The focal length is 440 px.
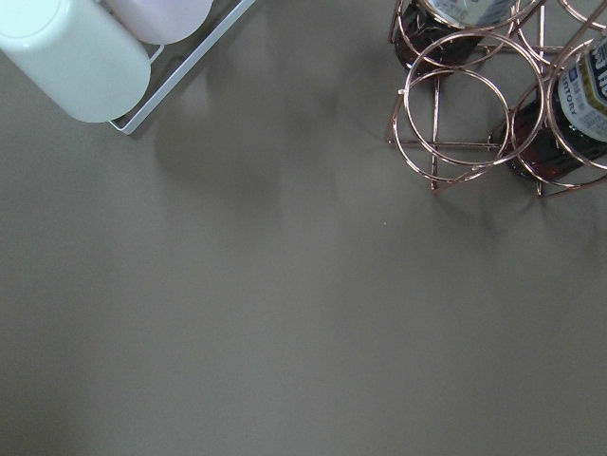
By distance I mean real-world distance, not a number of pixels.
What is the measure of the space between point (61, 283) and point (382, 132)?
1.059 ft

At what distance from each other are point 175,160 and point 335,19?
193mm

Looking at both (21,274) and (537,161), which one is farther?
(21,274)

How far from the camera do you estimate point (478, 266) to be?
0.38 metres

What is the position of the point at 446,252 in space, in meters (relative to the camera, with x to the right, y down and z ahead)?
(0.122, 0.019, 0.379)

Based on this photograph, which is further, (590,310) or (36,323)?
(36,323)

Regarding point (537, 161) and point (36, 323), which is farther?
point (36, 323)

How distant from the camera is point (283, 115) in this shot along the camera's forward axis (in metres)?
0.40

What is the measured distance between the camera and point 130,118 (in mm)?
400

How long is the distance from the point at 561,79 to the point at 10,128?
462 millimetres

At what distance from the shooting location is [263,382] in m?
0.38

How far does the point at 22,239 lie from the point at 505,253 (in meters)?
0.43

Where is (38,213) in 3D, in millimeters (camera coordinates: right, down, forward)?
(-248, -16, 411)

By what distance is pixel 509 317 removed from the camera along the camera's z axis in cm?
37.1

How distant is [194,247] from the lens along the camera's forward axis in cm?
39.7

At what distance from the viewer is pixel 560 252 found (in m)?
0.37

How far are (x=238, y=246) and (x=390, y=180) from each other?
146 millimetres

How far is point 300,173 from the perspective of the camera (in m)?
0.39

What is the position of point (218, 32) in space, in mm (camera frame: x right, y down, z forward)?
(-78, -181, 404)

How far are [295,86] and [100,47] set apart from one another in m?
0.17

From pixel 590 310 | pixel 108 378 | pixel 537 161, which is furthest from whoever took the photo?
pixel 108 378

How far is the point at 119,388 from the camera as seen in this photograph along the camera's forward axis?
0.39 m

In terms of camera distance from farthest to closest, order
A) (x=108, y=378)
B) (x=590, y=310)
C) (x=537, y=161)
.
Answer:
(x=108, y=378)
(x=590, y=310)
(x=537, y=161)
